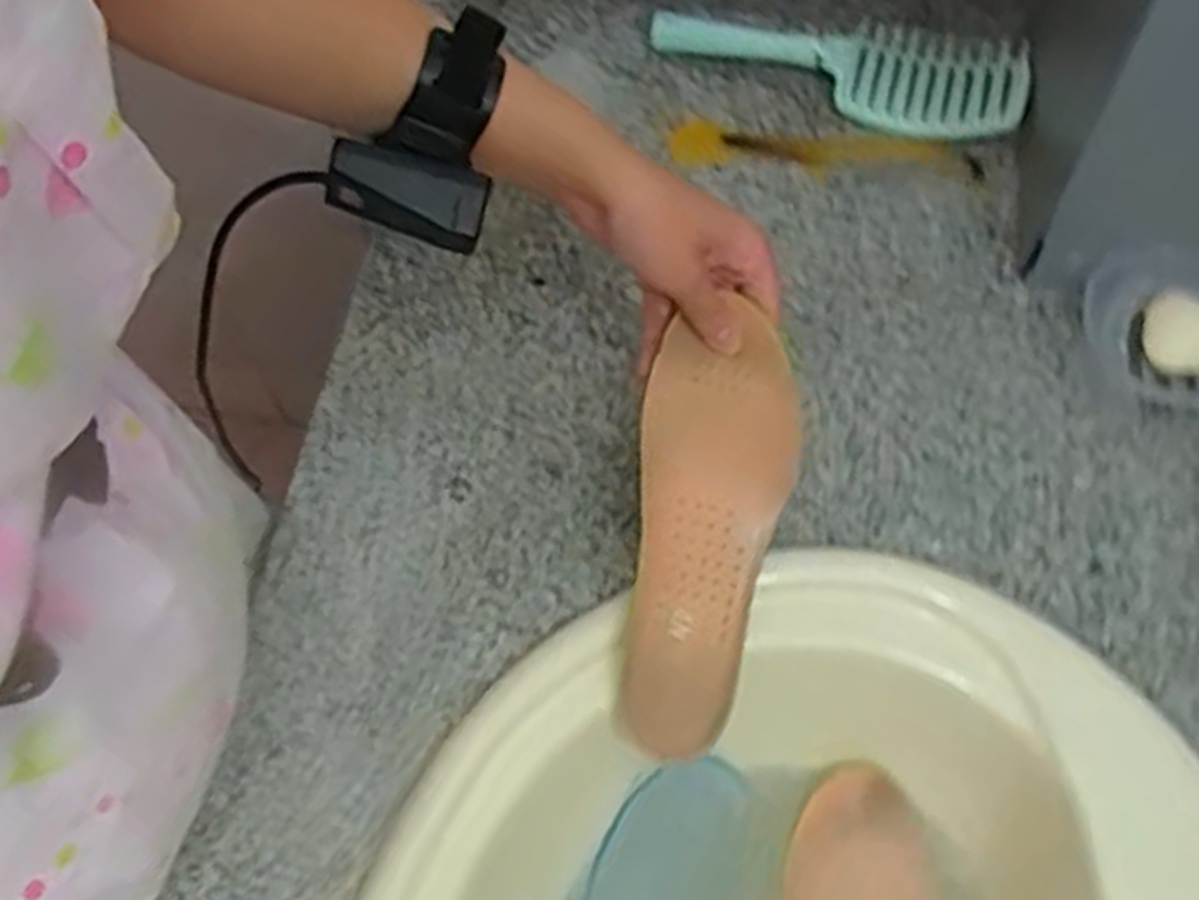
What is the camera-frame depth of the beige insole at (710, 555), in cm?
59.0
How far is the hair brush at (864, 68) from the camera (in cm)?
79.7
